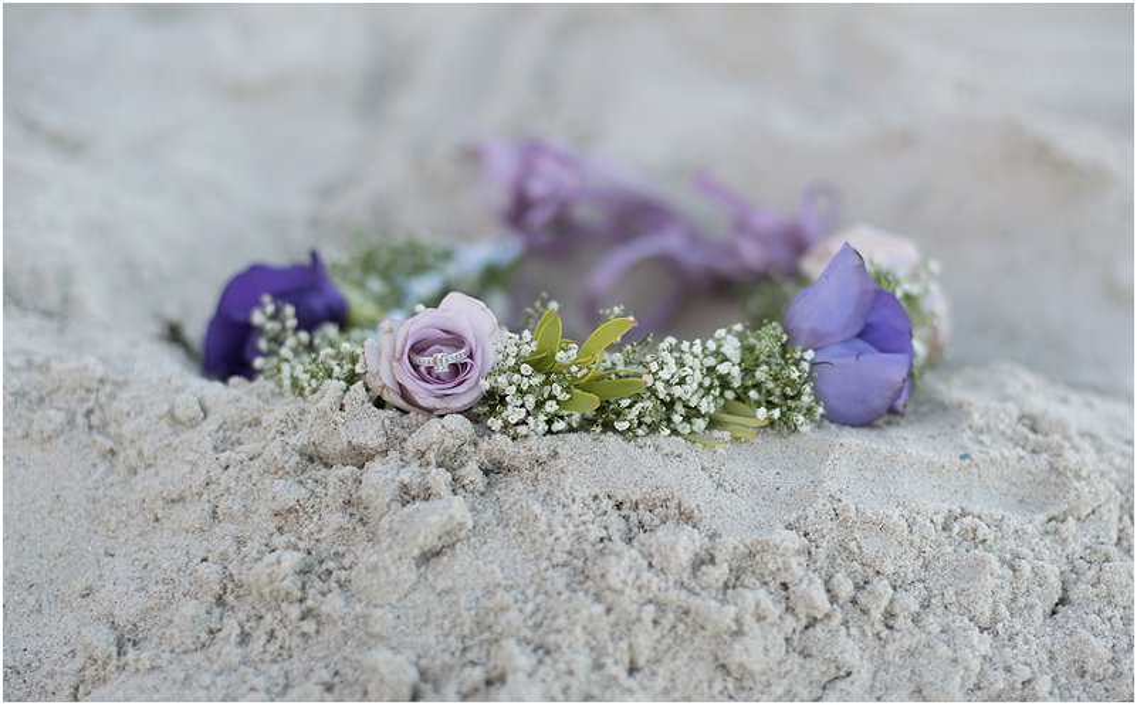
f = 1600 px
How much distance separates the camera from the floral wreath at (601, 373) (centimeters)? 53.1 centimeters.
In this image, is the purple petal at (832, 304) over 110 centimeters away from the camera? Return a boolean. false
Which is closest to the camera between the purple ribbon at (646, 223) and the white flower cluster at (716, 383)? The white flower cluster is in front.
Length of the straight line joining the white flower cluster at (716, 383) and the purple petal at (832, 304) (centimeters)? I get 5.0 centimeters.
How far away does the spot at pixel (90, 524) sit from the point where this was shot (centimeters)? The camera is 54.2 centimeters from the spot at pixel (90, 524).
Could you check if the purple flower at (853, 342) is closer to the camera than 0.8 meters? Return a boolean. true
